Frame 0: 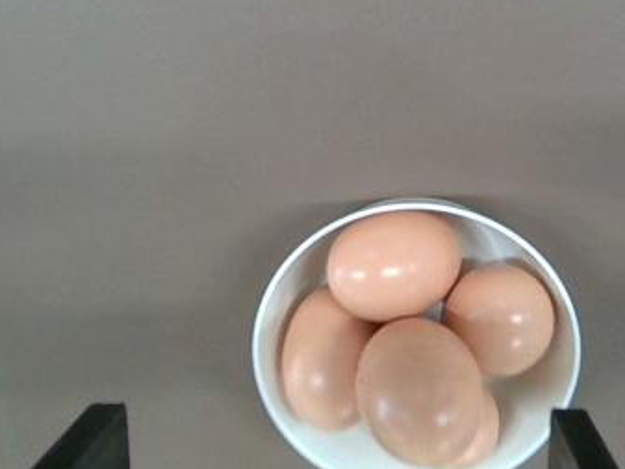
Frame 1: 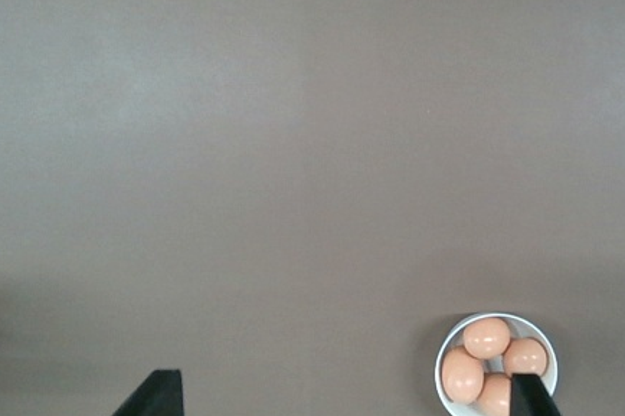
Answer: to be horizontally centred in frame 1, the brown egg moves left.
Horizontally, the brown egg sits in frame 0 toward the right.
